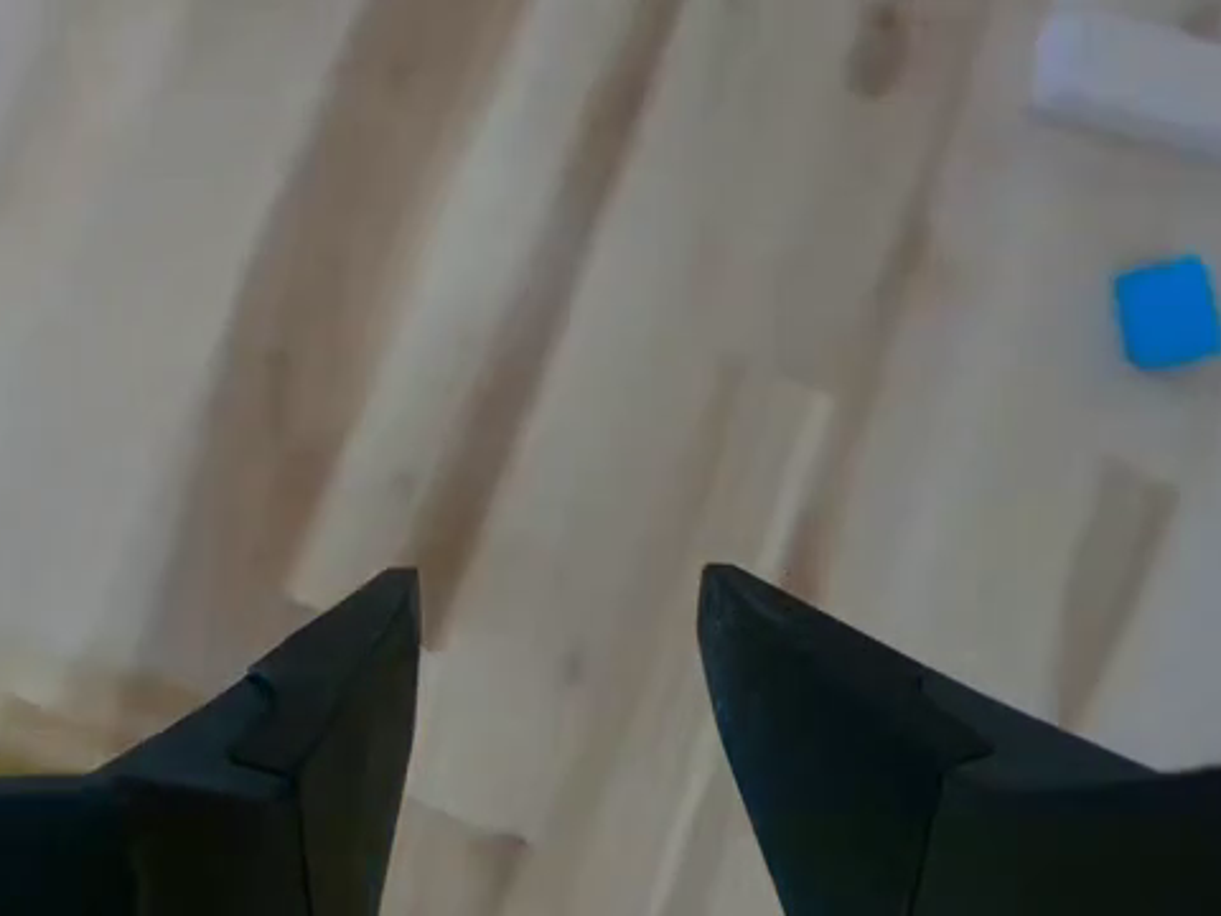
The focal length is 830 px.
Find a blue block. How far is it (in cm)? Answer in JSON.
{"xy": [1163, 291], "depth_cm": 25.9}
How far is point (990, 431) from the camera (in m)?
0.26
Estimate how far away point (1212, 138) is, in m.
0.27
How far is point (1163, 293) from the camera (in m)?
0.26
